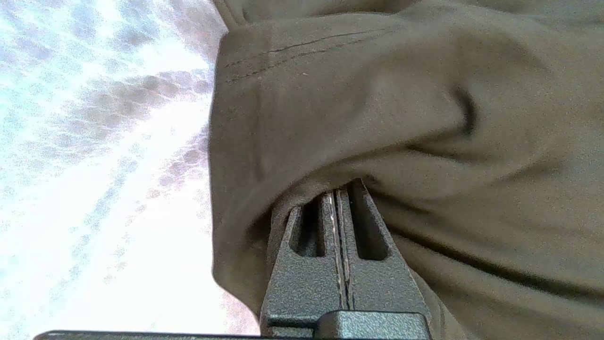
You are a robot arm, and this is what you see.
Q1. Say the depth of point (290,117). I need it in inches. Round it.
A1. 5 inches

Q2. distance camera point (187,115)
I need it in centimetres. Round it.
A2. 14 centimetres

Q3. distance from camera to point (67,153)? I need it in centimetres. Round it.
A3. 14 centimetres

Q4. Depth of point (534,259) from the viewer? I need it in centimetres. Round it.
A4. 16 centimetres

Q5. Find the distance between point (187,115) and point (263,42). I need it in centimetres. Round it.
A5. 5 centimetres

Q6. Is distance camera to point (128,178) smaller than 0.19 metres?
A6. yes

